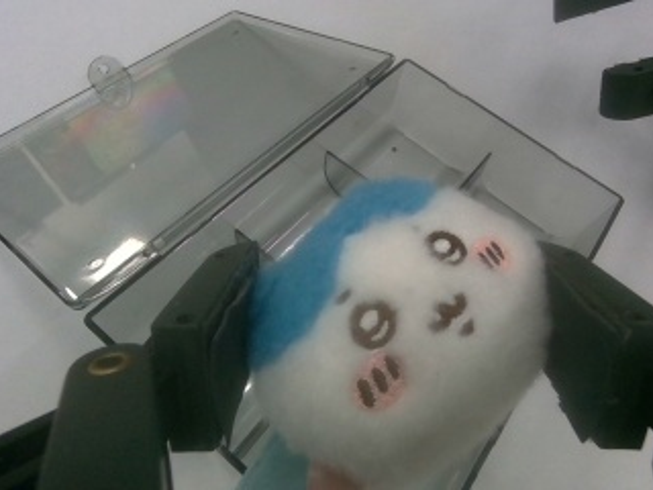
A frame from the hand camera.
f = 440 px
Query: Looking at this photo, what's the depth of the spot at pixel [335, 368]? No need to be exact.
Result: Somewhere near 7cm.
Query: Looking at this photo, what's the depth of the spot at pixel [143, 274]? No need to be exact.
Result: Somewhere near 15cm.
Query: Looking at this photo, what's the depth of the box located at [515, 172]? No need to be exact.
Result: Somewhere near 22cm.
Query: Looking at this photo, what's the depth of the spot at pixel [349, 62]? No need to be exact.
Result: Somewhere near 28cm.
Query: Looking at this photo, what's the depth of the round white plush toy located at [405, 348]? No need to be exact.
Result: Somewhere near 7cm.
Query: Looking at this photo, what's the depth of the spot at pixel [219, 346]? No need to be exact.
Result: Somewhere near 7cm.
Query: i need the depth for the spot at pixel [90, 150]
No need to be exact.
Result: Estimated at 22cm.
